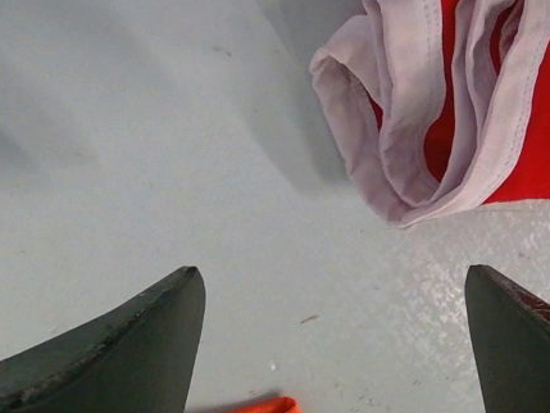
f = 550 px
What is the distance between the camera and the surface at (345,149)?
The surface at (345,149) sits 20.0 cm from the camera.
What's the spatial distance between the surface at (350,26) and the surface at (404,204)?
Between the surface at (350,26) and the surface at (404,204), the distance is 6.5 cm.
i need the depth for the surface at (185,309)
Along the camera's viewing axis, the surface at (185,309) is 13.5 cm out.
